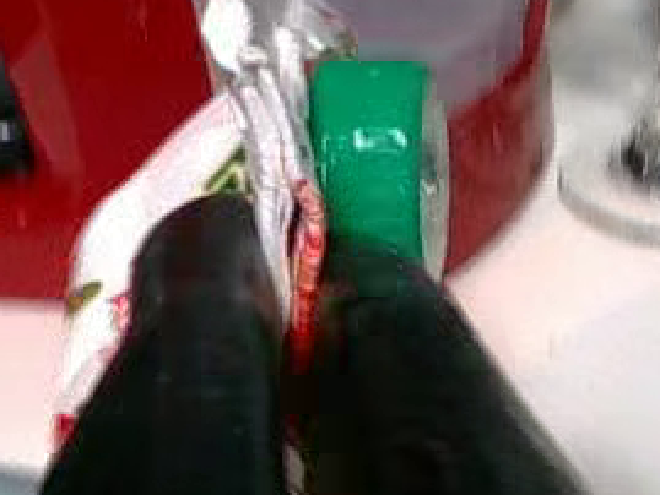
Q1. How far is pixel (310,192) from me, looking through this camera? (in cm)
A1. 9.6 cm

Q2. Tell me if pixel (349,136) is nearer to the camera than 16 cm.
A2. Yep

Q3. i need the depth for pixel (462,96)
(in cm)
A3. 27.3 cm

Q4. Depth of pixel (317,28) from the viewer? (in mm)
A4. 122 mm

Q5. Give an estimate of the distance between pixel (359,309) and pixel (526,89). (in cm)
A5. 24.1 cm

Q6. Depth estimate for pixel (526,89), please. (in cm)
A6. 30.5 cm

